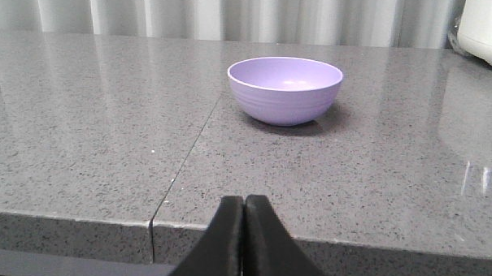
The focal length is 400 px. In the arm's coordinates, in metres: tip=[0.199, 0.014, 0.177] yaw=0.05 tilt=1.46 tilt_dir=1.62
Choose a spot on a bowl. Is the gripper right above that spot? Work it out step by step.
Bowl: at (284, 92)
Where the gripper would land: below the image
Gap right in the image ≈ 0.046 m
Gap up in the image ≈ 0.285 m
Image right, in the arm's axes = (cos(yaw), sin(yaw)) = (cos(0.05), sin(0.05)) = (0.999, 0.050)
Image up, in the arm's axes = (-sin(yaw), cos(yaw)) = (-0.050, 0.999)
Move = gap right × image right + gap up × image up = 0.046 × (0.999, 0.050) + 0.285 × (-0.050, 0.999) = (0.032, 0.287) m
Goal = tip + move = (0.199, 0.014) + (0.032, 0.287) = (0.231, 0.301) m
Length of the move = √(0.032² + 0.287²) = 0.289 m
Lined up (within 0.02 m)? 0.289 ≥ 0.02, so no
